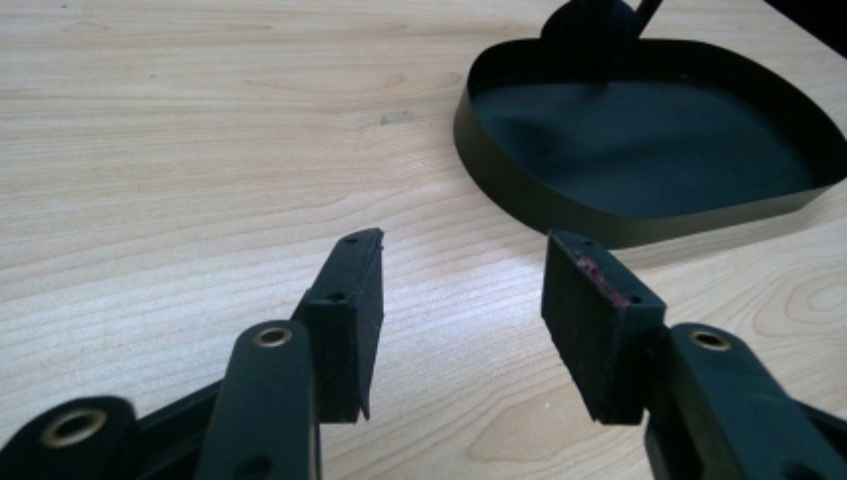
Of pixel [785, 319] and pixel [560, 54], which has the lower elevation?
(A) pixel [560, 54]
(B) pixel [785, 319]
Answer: B
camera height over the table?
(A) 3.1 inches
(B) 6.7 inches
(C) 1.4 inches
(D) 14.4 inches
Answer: B
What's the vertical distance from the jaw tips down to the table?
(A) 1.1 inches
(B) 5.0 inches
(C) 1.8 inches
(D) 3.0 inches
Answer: D
